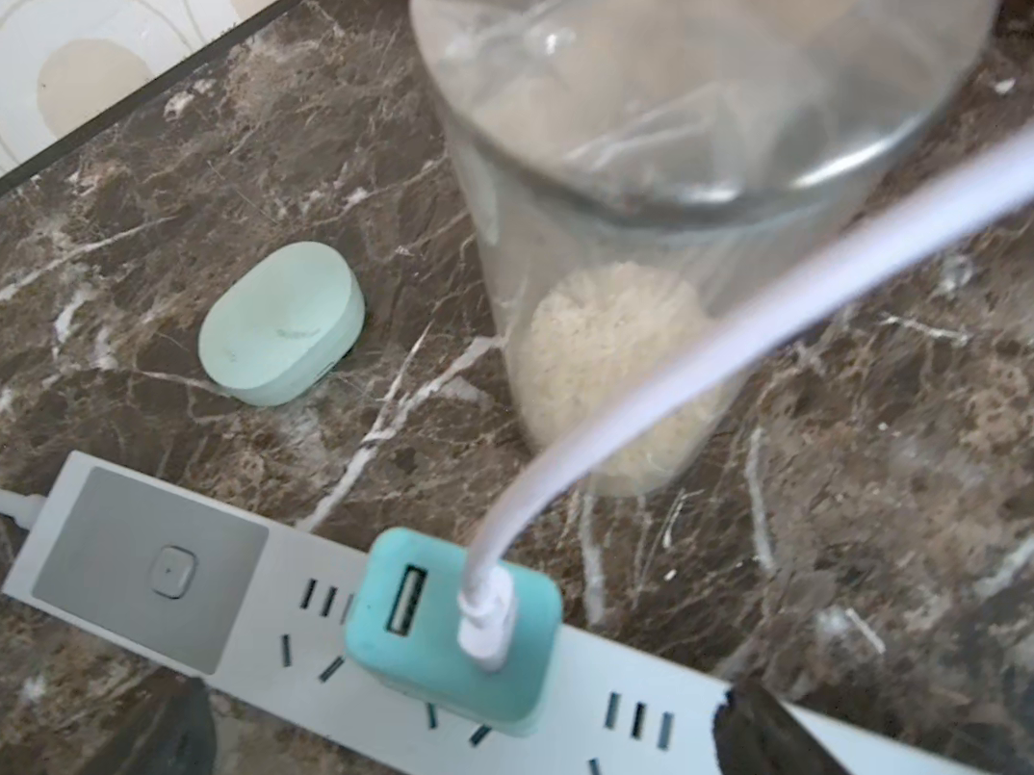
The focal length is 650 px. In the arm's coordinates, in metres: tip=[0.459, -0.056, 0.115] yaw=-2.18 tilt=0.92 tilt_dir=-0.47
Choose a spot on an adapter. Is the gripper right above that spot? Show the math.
Adapter: at (441, 630)
Spot straight below the gripper: (489, 704)
Error right in the image ~ -0.009 m
Error up in the image ~ 0.012 m
Image right, in the arm's axes = (cos(yaw), sin(yaw)) = (cos(-2.18), sin(-2.18)) = (-0.572, -0.820)
Image up, in the arm's axes = (-sin(yaw), cos(yaw)) = (0.820, -0.572)
Move = error right * image right + error up * image up = -0.009 * (-0.572, -0.820) + 0.012 * (0.820, -0.572) = (0.015, 0.001) m
Goal = tip + move = (0.459, -0.056) + (0.015, 0.001) = (0.474, -0.055) m
Length of the move = sqrt(0.015**2 + 0.001**2) = 0.015 m
Lined up (within 0.02 m)? 0.015 < 0.02, so yes
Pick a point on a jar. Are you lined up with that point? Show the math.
Jar: at (644, 172)
Spot straight below the gripper: (489, 704)
Error right in the image ~ 0.028 m
Error up in the image ~ 0.050 m
Image right, in the arm's axes = (cos(yaw), sin(yaw)) = (cos(-2.18), sin(-2.18)) = (-0.572, -0.820)
Image up, in the arm's axes = (-sin(yaw), cos(yaw)) = (0.820, -0.572)
Move = error right * image right + error up * image up = 0.028 * (-0.572, -0.820) + 0.050 * (0.820, -0.572) = (0.025, -0.052) m
Goal = tip + move = (0.459, -0.056) + (0.025, -0.052) = (0.484, -0.108) m
Length of the move = sqrt(0.025**2 + (-0.052)**2) = 0.058 m
Lined up (within 0.02 m)? 0.058 >= 0.02, so no
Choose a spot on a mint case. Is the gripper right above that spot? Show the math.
Mint case: at (283, 322)
Spot straight below the gripper: (489, 704)
Error right in the image ~ -0.076 m
Error up in the image ~ 0.107 m
Image right, in the arm's axes = (cos(yaw), sin(yaw)) = (cos(-2.18), sin(-2.18)) = (-0.572, -0.820)
Image up, in the arm's axes = (-sin(yaw), cos(yaw)) = (0.820, -0.572)
Move = error right * image right + error up * image up = -0.076 * (-0.572, -0.820) + 0.107 * (0.820, -0.572) = (0.131, 0.001) m
Goal = tip + move = (0.459, -0.056) + (0.131, 0.001) = (0.590, -0.055) m
Length of the move = sqrt(0.131**2 + 0.001**2) = 0.131 m
Lined up (within 0.02 m)? 0.131 >= 0.02, so no
